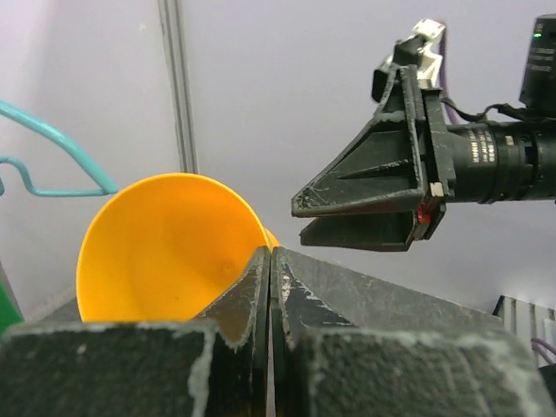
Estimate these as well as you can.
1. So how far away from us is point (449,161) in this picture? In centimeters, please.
23
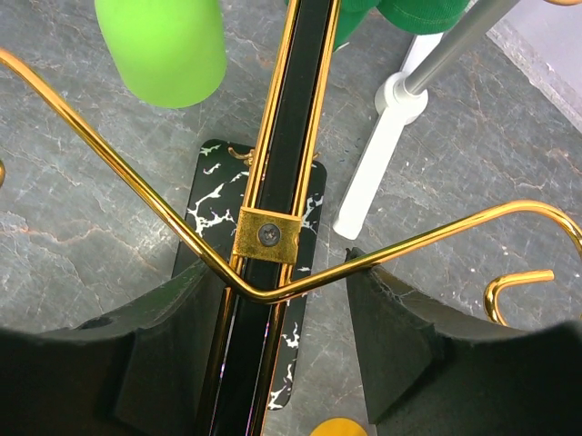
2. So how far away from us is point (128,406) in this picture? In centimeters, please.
6
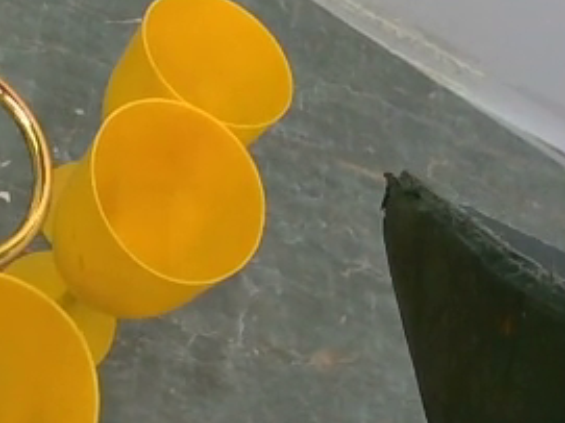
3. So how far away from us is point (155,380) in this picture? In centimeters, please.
48
